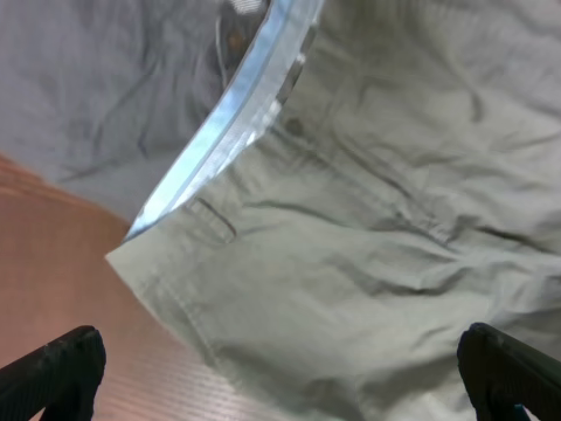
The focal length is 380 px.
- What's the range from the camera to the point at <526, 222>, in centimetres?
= 34.6
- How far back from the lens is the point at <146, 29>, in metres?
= 0.338
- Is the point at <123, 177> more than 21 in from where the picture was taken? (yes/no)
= No
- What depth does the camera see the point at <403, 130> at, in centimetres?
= 36.0
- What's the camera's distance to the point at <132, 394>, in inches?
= 13.6
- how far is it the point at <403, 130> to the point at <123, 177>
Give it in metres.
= 0.257
